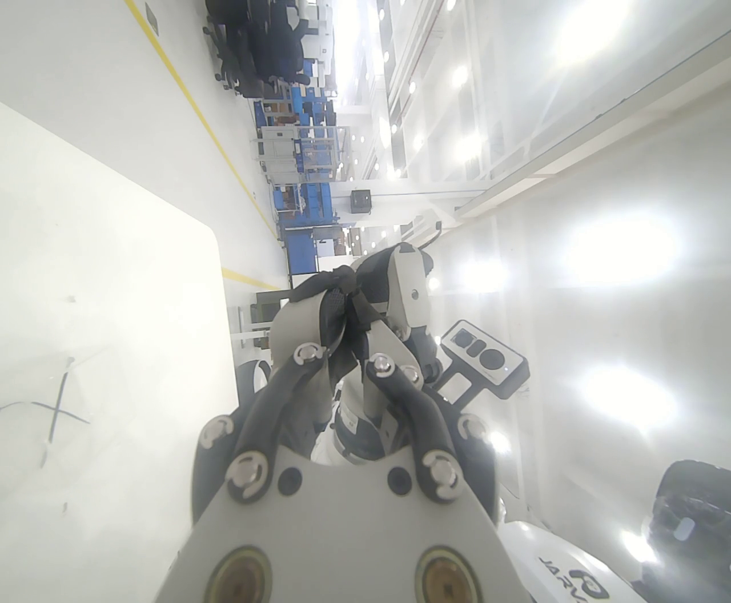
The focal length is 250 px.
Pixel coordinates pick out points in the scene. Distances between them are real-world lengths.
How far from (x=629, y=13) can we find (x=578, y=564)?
16.698 ft

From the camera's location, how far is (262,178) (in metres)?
5.287

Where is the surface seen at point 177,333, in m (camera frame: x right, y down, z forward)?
(-0.331, 0.064, 0.486)

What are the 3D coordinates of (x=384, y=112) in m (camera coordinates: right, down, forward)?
(0.808, -4.596, 6.255)

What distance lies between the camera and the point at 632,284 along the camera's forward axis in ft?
10.410

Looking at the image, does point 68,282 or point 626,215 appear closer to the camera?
point 68,282

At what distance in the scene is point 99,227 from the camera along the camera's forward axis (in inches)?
13.04

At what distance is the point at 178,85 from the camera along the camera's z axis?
2.062m

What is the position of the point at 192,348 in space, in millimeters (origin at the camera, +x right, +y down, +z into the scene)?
(-334, 102, 536)

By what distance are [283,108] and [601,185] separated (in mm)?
5411

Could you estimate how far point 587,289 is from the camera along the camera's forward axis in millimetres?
3586

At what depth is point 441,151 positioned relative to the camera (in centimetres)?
551.8

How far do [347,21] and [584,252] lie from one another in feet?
21.012

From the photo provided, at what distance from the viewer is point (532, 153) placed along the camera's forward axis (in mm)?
3976

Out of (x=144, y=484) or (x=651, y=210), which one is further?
(x=651, y=210)

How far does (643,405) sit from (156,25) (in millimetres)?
6188

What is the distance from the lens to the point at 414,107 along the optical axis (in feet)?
19.439

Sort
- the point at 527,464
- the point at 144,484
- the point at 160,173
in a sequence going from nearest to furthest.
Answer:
the point at 144,484 → the point at 160,173 → the point at 527,464

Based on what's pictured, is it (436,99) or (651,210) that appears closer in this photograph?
(651,210)

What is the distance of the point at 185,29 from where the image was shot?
2318mm

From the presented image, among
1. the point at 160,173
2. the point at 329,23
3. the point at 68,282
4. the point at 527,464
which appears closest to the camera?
the point at 68,282

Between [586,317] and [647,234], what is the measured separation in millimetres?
1200

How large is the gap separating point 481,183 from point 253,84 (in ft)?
13.642
